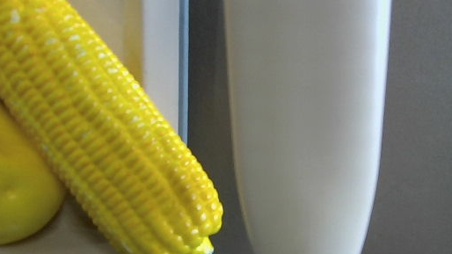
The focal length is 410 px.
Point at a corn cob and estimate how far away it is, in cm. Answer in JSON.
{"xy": [118, 156], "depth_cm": 15.9}
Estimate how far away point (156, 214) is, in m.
0.160
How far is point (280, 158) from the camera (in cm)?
11.9
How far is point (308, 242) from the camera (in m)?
0.119
